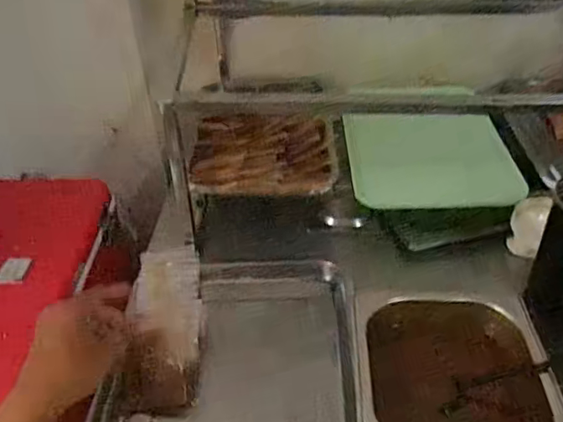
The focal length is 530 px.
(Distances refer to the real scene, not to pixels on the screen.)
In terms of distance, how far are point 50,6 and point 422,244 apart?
622 millimetres

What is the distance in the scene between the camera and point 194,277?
642 mm

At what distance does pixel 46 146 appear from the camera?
0.825 m

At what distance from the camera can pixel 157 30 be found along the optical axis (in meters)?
0.817

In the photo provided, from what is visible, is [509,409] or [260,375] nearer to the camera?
[509,409]

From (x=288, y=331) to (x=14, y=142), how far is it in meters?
0.519

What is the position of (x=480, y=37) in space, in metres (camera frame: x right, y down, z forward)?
(0.317, -0.277, 0.847)

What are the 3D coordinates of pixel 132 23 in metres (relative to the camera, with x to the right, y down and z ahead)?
(-0.221, -0.280, 0.791)

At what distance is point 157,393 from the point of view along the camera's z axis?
1.739ft

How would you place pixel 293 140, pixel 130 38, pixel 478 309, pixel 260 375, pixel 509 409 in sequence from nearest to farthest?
1. pixel 509 409
2. pixel 478 309
3. pixel 260 375
4. pixel 293 140
5. pixel 130 38

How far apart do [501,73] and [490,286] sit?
367 millimetres

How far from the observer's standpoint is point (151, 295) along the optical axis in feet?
1.983

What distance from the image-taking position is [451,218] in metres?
0.690

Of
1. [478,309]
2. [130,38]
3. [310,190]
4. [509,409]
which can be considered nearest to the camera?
[509,409]

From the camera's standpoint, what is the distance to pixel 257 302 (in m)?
0.628

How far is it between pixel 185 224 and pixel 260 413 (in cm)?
24.2

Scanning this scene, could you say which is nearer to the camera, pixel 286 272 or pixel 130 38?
pixel 286 272

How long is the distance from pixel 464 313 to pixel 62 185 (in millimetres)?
558

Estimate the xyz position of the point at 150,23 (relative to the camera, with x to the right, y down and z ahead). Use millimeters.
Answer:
(-199, -285, 807)

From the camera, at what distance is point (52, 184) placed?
2.460ft

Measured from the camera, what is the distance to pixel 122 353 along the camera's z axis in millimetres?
539

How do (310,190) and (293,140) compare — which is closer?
(310,190)

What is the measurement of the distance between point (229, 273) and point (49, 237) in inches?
10.65
